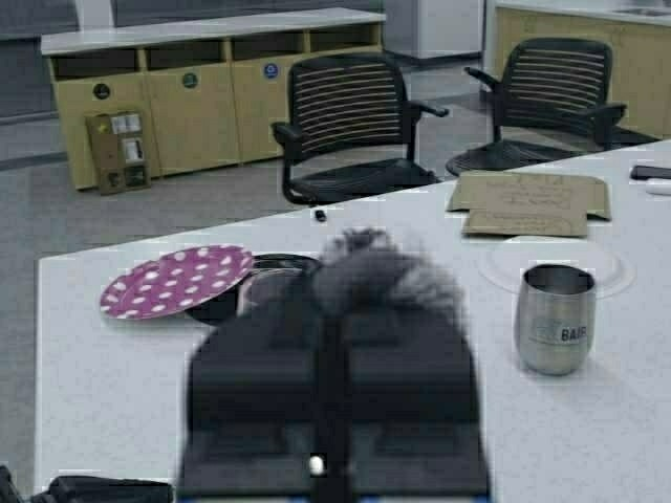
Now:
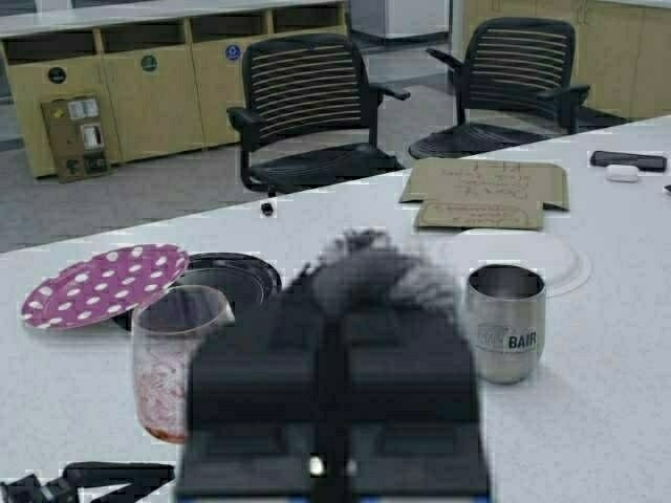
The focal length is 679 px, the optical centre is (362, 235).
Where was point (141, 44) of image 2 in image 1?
[182, 61]
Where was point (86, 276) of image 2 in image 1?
[156, 273]
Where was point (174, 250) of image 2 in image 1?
[239, 251]
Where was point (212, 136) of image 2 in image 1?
[246, 153]
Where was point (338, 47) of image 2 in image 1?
[379, 65]
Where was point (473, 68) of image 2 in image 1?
[509, 87]
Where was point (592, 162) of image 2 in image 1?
[634, 177]
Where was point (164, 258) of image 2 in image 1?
[229, 258]
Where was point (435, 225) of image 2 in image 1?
[483, 233]
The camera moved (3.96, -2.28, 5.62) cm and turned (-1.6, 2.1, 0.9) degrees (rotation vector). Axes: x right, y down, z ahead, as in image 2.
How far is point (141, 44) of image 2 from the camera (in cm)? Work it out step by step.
Match in image 1: (182, 61)
Lens distortion: small
Without the rotation = (182, 61) rotated by (1.6, -2.1, -0.9) degrees = (151, 42)
Parallax in x = 151 − 141 = 10 px
Pixels from centre = 151 − 362 = -211 px
Depth = (focal length × move right − pixels from centre × move ahead) / parallax = (679 × 3.96 − (-211) × 5.62) / 10 = (2688.84 − (-1185.82)) / 10 = 3874.66 / 10 = 387.5 cm
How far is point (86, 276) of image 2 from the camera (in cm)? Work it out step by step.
Match in image 1: (156, 273)
Lens distortion: small
Without the rotation = (156, 273) rotated by (1.6, -2.1, -0.9) degrees = (129, 258)
Parallax in x = 129 − 86 = 43 px
Pixels from centre = 129 − 362 = -233 px
Depth = (focal length × move right − pixels from centre × move ahead) / parallax = (679 × 3.96 − (-233) × 5.62) / 43 = (2688.84 − (-1309.46)) / 43 = 3998.3 / 43 = 93.0 cm
